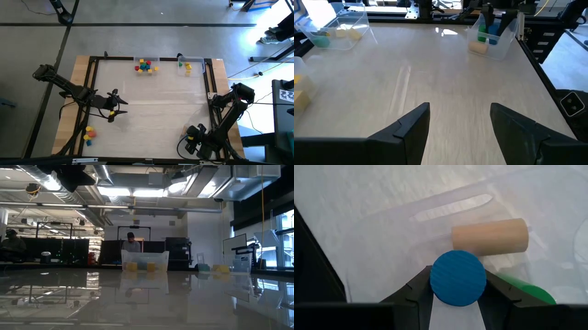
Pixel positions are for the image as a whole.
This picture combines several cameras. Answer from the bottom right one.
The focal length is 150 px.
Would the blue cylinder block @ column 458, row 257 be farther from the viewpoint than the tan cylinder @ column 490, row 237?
nope

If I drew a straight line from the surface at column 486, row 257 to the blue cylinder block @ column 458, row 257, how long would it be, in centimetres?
It's about 8.5 centimetres.

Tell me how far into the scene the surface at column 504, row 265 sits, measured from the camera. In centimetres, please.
Depth: 15.1 centimetres.

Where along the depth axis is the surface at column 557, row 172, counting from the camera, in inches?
Close to 5.8 inches.

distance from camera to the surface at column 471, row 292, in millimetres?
It's 74 millimetres away.

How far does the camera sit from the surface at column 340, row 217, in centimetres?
I'd say 18.9 centimetres.

